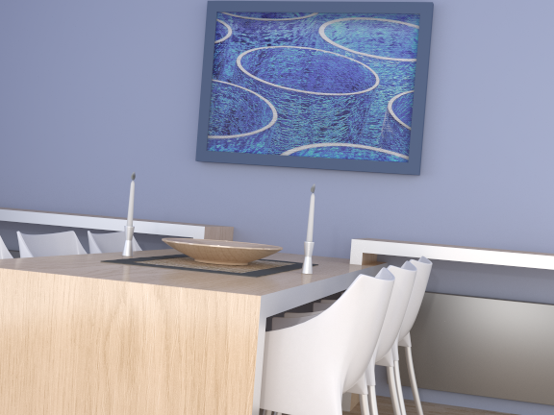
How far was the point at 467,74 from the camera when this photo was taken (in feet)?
14.7

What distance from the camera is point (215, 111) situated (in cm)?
478

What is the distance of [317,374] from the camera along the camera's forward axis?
2430 millimetres

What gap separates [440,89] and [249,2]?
1.16m

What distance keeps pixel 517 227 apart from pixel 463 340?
0.65 m

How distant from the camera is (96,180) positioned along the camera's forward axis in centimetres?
505

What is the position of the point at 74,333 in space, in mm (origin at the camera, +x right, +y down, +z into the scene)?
(-588, 368, 2468)

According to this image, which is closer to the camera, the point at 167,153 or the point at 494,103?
the point at 494,103

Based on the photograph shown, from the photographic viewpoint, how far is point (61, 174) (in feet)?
16.8

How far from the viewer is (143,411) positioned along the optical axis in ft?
7.89

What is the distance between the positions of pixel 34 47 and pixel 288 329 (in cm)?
338

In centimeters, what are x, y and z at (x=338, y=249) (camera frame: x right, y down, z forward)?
(33, 23, 464)

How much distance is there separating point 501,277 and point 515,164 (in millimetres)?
584

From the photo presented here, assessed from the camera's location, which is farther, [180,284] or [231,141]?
[231,141]

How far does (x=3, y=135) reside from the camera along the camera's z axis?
5.23m

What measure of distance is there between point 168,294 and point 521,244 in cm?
253

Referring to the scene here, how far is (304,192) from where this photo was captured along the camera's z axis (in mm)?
4704

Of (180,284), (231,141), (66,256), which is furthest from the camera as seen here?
(231,141)

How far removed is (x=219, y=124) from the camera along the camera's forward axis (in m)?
4.77

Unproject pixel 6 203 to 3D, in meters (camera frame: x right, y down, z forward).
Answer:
(-1.66, -0.03, 5.21)

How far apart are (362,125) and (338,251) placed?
0.69 m

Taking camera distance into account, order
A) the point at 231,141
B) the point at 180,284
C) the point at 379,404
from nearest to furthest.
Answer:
the point at 180,284 → the point at 379,404 → the point at 231,141

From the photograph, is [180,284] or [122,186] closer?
[180,284]
